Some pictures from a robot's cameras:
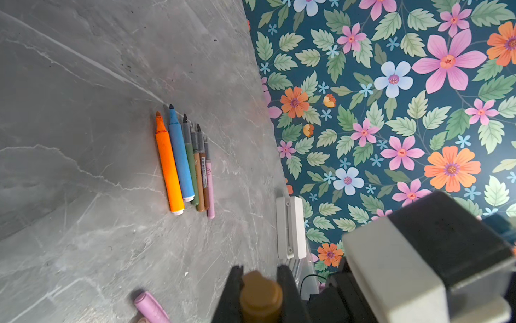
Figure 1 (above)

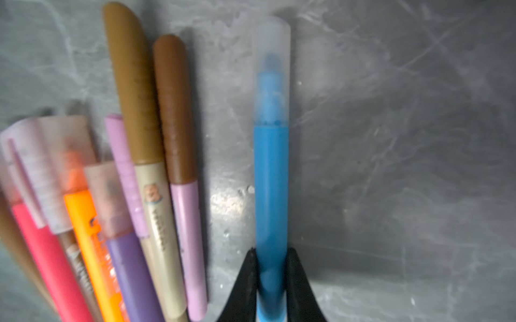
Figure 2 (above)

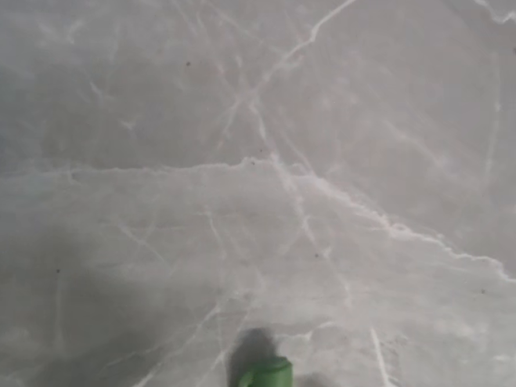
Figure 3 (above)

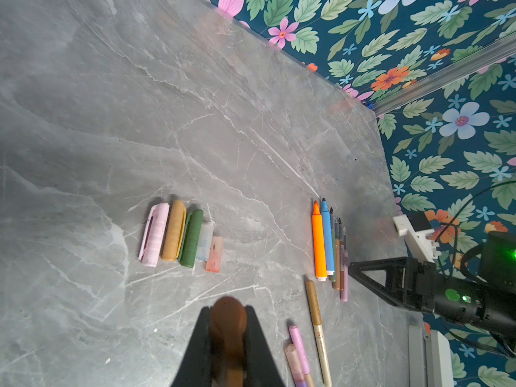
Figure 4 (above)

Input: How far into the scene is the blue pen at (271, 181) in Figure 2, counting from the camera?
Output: 7.5cm.
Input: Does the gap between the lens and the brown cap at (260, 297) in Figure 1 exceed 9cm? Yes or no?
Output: No.
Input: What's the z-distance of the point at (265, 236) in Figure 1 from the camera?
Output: 54.7cm.
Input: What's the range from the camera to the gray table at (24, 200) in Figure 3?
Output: 10.7cm.
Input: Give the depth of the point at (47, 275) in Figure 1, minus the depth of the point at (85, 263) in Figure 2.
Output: 9.1cm.
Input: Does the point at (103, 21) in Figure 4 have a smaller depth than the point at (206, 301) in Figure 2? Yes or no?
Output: No.
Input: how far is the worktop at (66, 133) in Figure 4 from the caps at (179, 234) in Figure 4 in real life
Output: 13.0cm.
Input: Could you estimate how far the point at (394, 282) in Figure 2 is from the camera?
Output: 9.4cm.
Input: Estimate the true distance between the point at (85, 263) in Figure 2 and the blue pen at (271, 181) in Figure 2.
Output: 11.5cm.
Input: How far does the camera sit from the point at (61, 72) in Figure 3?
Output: 11.4cm.
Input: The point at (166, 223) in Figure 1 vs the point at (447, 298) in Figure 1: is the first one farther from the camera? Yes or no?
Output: Yes.
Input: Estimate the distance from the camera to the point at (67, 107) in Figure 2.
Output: 9.6cm.
